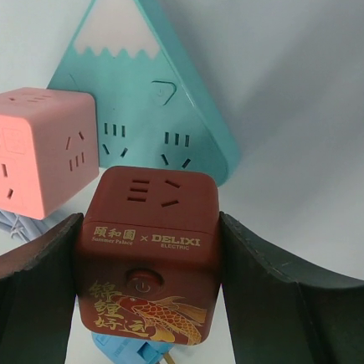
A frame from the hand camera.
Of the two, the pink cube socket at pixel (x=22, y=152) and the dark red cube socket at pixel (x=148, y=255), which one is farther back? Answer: The pink cube socket.
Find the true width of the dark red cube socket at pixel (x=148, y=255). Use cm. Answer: 5.1 centimetres.
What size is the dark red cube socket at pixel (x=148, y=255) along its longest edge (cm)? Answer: 7.1 centimetres.
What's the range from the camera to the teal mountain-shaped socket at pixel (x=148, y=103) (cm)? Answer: 20.0 centimetres.
